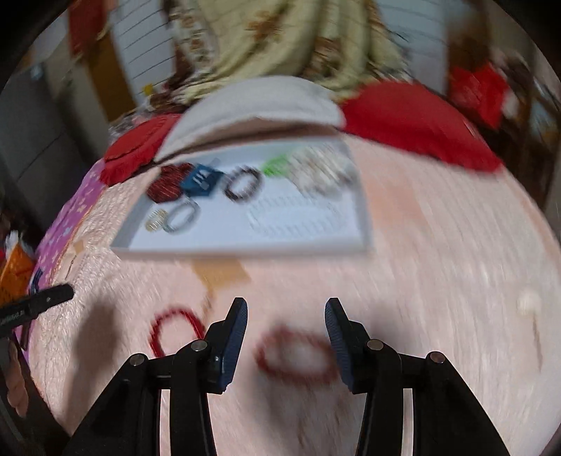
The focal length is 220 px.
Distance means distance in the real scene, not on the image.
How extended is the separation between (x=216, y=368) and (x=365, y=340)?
61 millimetres

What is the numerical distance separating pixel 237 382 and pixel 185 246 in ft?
0.578

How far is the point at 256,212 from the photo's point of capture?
26.8cm

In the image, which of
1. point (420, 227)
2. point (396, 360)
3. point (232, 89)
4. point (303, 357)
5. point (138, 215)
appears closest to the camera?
point (396, 360)

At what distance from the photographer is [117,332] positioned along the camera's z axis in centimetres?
19.1

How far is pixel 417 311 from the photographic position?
0.162 meters

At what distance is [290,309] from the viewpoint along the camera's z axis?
18.7 cm

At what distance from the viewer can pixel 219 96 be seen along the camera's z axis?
0.384 meters

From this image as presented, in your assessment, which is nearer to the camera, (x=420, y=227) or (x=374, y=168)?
(x=420, y=227)

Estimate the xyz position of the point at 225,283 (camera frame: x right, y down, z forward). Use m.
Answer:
(-0.058, 0.035, 0.214)

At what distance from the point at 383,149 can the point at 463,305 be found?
29.3cm

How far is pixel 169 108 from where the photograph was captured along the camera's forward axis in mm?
690

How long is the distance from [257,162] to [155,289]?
254 millimetres

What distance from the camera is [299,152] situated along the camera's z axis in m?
0.272

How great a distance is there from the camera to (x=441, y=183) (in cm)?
25.7

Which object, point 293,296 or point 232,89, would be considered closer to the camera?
point 293,296

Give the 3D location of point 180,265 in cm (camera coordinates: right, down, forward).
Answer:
(-12.2, 1.9, 23.7)
